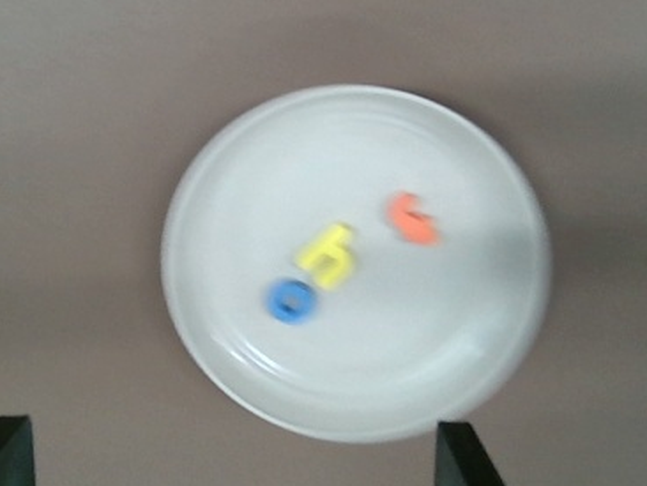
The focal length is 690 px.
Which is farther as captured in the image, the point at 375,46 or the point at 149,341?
the point at 149,341

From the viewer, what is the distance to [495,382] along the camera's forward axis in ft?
1.319

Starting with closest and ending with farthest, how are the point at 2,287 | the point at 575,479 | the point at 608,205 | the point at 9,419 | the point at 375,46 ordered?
the point at 9,419
the point at 375,46
the point at 608,205
the point at 2,287
the point at 575,479

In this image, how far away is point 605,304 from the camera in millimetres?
391

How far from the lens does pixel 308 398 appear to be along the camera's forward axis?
1.321ft

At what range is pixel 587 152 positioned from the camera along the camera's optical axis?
36.3 centimetres

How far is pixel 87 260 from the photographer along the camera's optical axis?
15.42 inches

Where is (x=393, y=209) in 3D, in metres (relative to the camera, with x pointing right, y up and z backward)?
(0.037, 0.018, -0.369)

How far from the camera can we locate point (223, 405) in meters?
0.420

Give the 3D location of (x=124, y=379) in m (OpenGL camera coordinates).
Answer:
(-0.121, -0.082, -0.417)

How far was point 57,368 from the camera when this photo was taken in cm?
41.6

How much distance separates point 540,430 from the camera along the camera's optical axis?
418 mm

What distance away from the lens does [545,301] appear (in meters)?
0.391

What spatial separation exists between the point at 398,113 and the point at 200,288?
14.4 centimetres

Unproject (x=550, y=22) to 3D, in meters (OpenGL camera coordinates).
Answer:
(0.114, 0.112, -0.342)

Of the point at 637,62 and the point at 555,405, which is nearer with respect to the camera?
the point at 637,62

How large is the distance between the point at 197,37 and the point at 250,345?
0.174 metres

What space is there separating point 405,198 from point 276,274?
0.083 metres

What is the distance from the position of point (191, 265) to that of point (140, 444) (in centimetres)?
13.4

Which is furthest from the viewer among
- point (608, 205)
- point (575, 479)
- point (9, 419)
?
point (575, 479)

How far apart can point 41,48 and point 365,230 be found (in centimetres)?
20.0

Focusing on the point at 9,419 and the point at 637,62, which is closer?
the point at 9,419

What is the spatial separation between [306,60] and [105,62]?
0.108 meters
